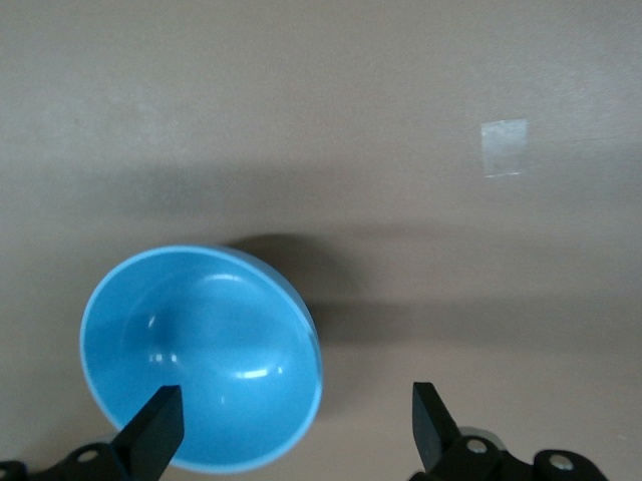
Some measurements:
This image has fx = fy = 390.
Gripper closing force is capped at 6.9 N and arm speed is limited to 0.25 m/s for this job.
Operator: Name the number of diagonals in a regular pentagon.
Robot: A regular pentagon has five diagonals.
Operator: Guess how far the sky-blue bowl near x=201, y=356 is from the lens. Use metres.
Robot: 0.259 m
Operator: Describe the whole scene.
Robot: A glossy blue bowl sits on a plain greyish-beige surface, casting soft shadows to its right. A small, pale, roughly square patch is on the surface at the upper right. Two black gripper fingers reach in from the bottom edge, and the left one overlaps the view of the bowl.
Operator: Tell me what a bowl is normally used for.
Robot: It is normally used for holding, serving or mixing food.
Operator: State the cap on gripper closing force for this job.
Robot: The gripper closing force is capped at 6.9 N.
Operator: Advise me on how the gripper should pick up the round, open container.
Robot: Put one finger inside the rim and the other outside, then close gently on the wall and lift.
